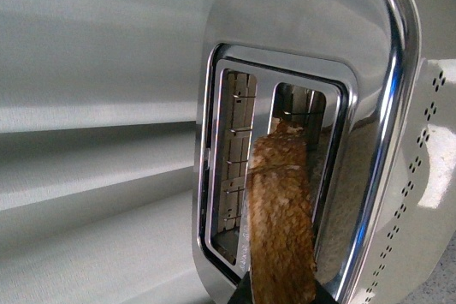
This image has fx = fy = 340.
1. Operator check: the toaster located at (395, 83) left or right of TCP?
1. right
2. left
1
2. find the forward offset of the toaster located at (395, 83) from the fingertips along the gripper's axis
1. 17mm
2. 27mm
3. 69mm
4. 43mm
3
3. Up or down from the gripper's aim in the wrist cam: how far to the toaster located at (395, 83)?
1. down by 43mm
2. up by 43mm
2
